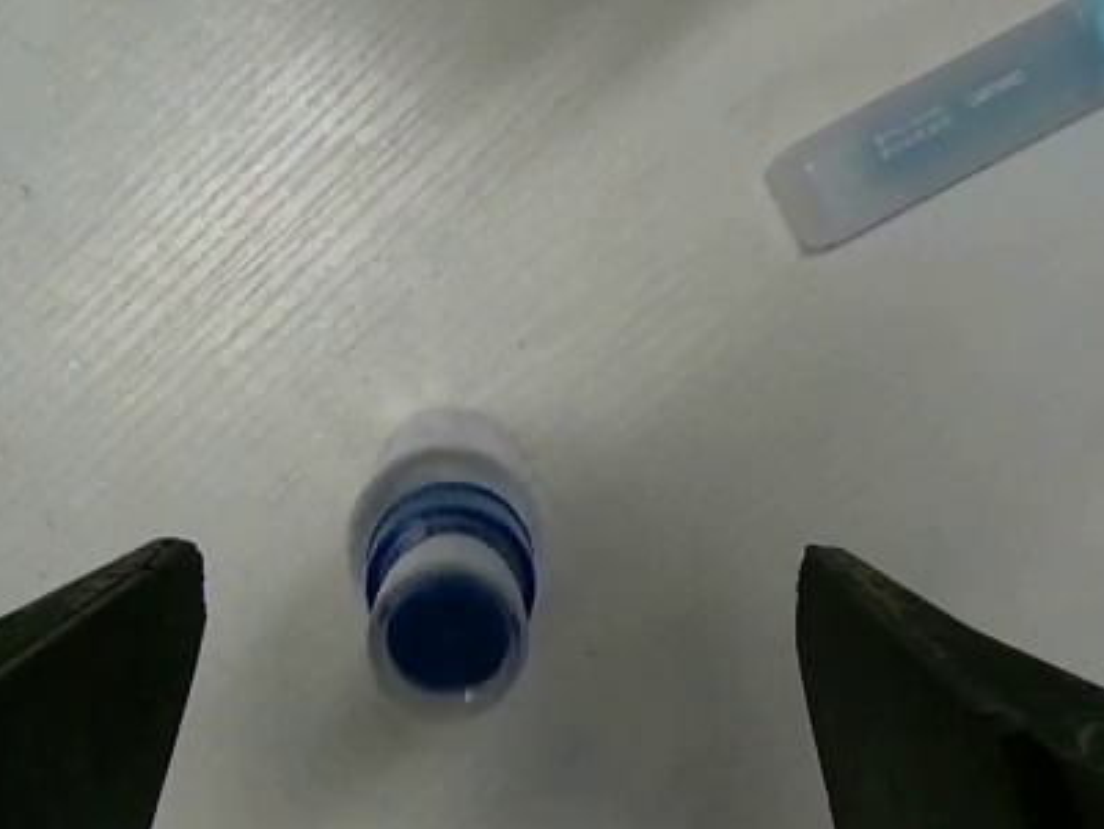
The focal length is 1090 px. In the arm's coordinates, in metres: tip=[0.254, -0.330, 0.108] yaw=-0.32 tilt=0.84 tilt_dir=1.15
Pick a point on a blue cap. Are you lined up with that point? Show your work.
Blue cap: at (450, 590)
Where the gripper would land if it went straight down: (494, 569)
Gap right in the image ≈ -0.007 m
Gap up in the image ≈ 0.003 m
Image right, in the arm's axes = (cos(yaw), sin(yaw)) = (cos(-0.32), sin(-0.32)) = (0.949, -0.315)
Image up, in the arm's axes = (-sin(yaw), cos(yaw)) = (0.315, 0.949)
Move = gap right × image right + gap up × image up = -0.007 × (0.949, -0.315) + 0.003 × (0.315, 0.949) = (-0.006, 0.005) m
New position = tip + move = (0.254, -0.330) + (-0.006, 0.005) = (0.248, -0.325) m
Length of the move = √((-0.006)² + 0.005²) = 0.008 m
Lined up (within 0.02 m)? 0.008 < 0.02, so yes
